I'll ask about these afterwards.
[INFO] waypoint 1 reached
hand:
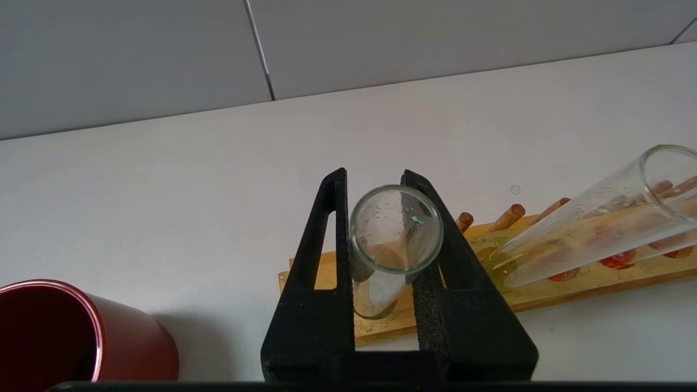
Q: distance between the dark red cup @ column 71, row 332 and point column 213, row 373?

0.087 m

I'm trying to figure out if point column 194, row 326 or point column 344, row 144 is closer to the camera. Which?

point column 194, row 326

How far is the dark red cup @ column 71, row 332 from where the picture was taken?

0.207 m

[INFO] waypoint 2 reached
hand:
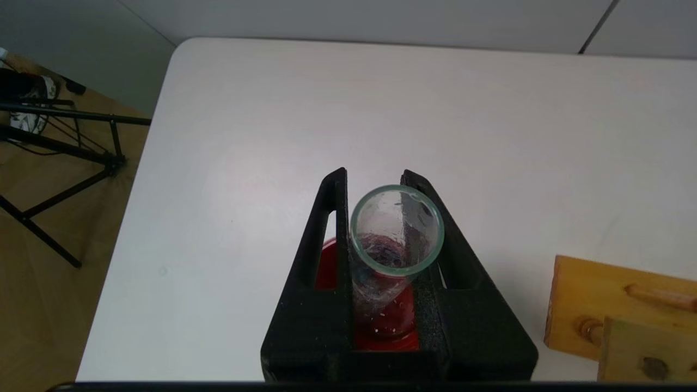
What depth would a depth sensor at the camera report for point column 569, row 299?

0.238 m

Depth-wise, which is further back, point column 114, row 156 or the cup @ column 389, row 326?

point column 114, row 156

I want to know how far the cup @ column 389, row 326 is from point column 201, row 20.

0.334 m

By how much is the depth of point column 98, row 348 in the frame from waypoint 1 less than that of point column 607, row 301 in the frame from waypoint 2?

0.081 m

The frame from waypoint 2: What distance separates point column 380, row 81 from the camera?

0.319 m

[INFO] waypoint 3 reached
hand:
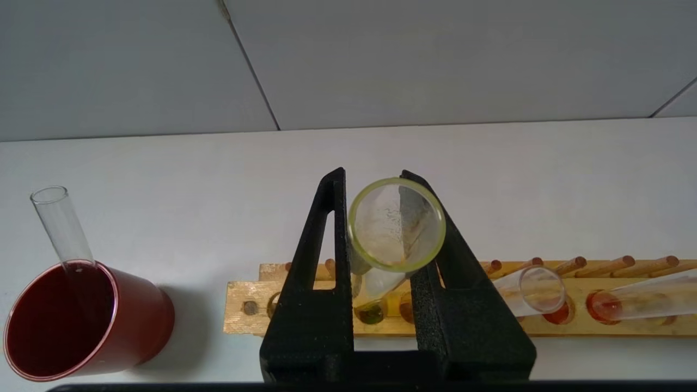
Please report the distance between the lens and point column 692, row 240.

0.322 m

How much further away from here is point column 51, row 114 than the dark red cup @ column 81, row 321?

0.087 m

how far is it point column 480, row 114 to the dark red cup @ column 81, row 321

0.429 m

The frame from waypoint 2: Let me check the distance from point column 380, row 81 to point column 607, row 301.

0.241 m

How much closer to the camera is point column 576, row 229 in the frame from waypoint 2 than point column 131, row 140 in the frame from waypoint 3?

0.173 m

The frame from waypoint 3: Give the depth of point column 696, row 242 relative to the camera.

0.321 m

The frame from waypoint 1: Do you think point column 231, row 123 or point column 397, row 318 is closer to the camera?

point column 397, row 318

